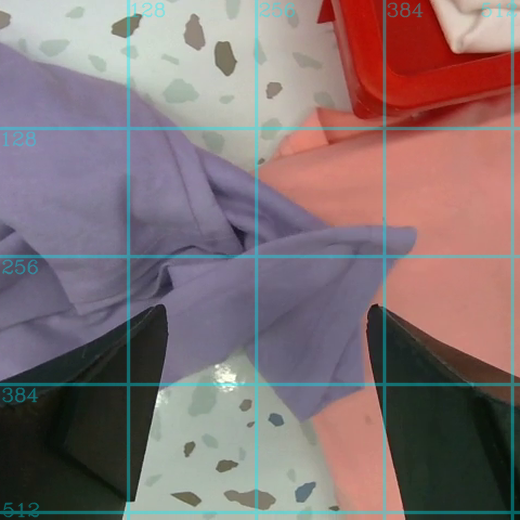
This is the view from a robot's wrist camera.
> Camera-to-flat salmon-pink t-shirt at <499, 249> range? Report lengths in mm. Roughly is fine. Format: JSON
{"value_mm": 230}
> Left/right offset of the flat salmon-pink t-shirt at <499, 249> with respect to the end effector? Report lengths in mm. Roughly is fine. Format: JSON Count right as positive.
{"right_mm": 127}
